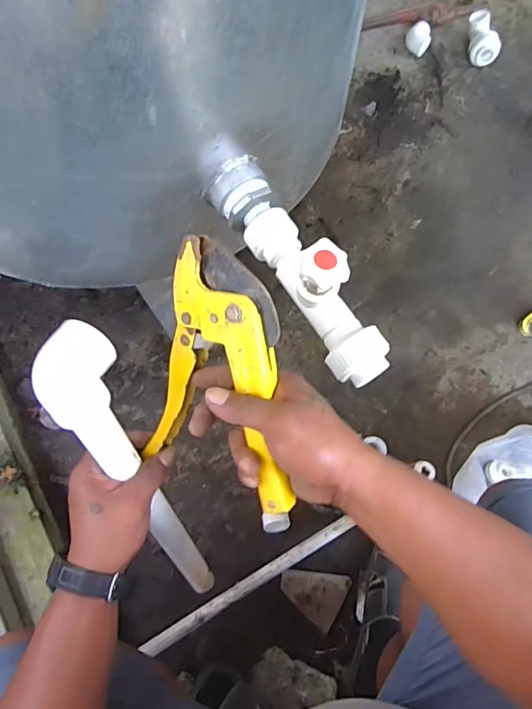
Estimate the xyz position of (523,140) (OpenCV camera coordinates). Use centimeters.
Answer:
(56.5, -46.8, 103.3)

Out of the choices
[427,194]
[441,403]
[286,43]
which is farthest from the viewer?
[427,194]

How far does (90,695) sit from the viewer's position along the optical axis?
38.2 centimetres

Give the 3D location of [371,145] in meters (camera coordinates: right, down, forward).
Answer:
(0.228, -0.452, 1.019)

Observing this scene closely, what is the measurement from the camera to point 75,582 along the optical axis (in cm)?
39.8

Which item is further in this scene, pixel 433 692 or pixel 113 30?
pixel 433 692

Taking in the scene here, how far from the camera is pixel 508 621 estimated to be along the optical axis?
29.8 cm

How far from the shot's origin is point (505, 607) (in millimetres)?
300

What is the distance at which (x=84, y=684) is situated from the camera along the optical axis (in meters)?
0.381

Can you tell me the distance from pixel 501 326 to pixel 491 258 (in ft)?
0.493

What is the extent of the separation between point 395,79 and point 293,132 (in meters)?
0.693

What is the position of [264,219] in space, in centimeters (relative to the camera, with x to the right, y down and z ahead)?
(-0.1, -15.1, 53.1)

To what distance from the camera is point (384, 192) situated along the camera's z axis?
989 millimetres

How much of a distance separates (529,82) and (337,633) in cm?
121.6

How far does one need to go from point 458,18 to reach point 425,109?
0.263 m

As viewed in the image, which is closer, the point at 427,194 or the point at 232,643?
the point at 232,643

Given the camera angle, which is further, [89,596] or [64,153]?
[64,153]

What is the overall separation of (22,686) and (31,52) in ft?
1.560

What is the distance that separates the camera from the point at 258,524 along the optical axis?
797 mm

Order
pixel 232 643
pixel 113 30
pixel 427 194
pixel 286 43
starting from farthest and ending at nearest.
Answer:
pixel 427 194, pixel 232 643, pixel 286 43, pixel 113 30

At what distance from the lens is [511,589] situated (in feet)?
1.000

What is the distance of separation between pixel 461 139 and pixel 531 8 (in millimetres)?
423

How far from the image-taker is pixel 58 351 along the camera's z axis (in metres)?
0.340
